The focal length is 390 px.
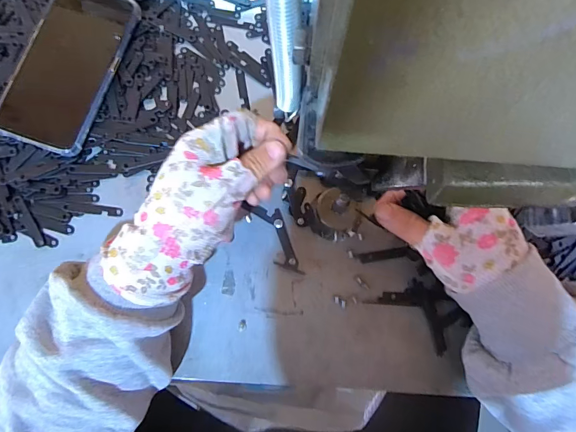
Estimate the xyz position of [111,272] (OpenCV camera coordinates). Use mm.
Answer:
(-114, 37, 252)

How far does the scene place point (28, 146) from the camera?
35.5 centimetres

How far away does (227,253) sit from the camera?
349 mm

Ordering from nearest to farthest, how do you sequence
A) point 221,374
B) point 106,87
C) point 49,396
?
point 49,396 < point 221,374 < point 106,87

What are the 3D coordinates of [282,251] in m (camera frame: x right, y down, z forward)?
(-0.005, 0.032, 0.351)

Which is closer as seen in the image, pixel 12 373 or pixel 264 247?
pixel 12 373

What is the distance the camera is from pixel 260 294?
1.123 feet

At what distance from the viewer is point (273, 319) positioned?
1.108 ft

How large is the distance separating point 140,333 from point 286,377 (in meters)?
0.133

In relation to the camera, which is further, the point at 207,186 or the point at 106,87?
the point at 106,87

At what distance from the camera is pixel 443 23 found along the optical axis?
0.229 feet

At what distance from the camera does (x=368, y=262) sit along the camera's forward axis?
34.8cm

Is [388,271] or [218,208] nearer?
[218,208]

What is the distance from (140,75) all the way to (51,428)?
0.302 m

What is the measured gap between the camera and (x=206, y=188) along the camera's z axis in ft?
0.825

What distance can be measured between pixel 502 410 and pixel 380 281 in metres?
0.136

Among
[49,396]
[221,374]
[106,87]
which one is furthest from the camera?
[106,87]

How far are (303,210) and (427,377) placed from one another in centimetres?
17.9

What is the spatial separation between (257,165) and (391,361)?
0.203 metres

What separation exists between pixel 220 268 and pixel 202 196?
11.2cm

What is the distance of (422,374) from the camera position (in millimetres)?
329

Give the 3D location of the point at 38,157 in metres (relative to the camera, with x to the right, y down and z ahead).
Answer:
(-0.227, -0.053, 0.354)

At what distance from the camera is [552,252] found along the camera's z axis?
346 mm
